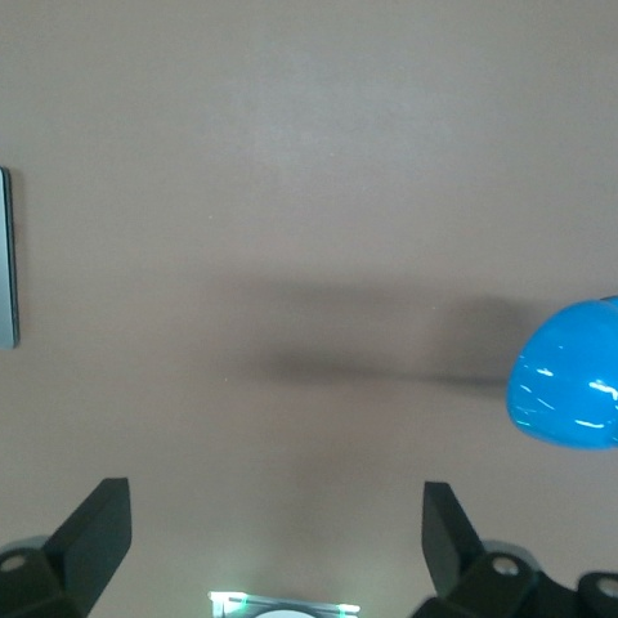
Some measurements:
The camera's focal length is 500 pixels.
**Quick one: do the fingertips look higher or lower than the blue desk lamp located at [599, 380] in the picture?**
In the picture, the fingertips appear lower than the blue desk lamp located at [599, 380].

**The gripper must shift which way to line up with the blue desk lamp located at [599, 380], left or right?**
Right, that's it.

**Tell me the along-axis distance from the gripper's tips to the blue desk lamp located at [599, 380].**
15.1 cm from the fingertips.

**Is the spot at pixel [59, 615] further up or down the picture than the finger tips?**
The spot at pixel [59, 615] is further down in the picture.

